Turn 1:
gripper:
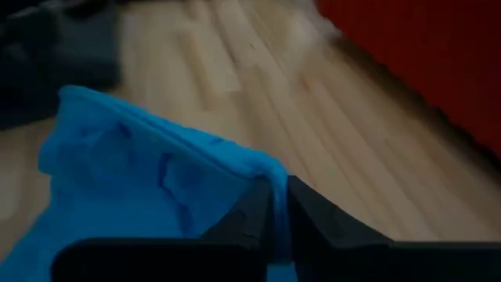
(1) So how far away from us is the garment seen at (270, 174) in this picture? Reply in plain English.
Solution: Depth: 10.5 cm.
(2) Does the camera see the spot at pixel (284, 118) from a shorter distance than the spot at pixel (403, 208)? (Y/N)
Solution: N
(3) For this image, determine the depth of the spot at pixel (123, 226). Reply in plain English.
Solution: About 22.9 cm from the camera.
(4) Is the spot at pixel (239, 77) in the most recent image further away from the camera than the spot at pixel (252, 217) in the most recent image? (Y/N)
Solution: Y
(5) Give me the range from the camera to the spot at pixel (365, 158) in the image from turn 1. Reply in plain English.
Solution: It's about 31.4 cm away.
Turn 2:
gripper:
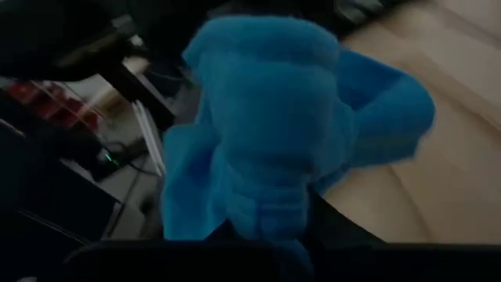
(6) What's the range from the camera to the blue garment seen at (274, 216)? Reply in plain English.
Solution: Around 6.4 cm.
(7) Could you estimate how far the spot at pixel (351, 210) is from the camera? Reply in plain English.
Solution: Somewhere near 22.2 cm.
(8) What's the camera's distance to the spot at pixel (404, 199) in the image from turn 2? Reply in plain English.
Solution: Looks like 20.2 cm.
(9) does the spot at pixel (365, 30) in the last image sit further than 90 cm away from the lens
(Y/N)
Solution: N
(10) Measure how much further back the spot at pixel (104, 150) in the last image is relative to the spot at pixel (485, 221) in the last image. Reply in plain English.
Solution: The spot at pixel (104, 150) in the last image sits 43.4 cm further back.
